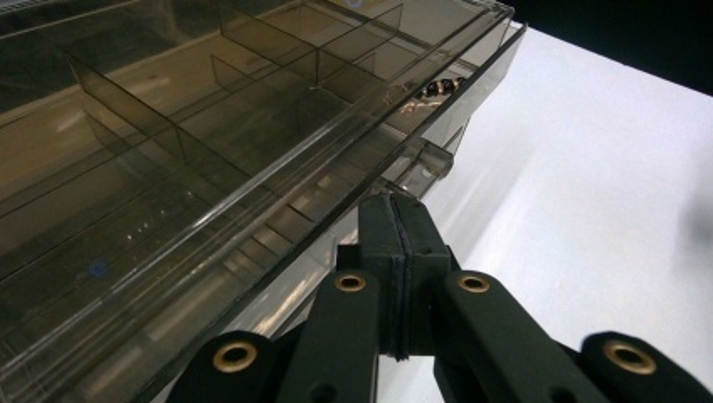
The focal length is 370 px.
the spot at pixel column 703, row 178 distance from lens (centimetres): 27
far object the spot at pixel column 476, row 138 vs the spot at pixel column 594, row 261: spot at pixel column 476, row 138
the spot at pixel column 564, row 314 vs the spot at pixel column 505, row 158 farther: spot at pixel column 505, row 158
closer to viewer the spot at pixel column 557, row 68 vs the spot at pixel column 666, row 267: spot at pixel column 666, row 267
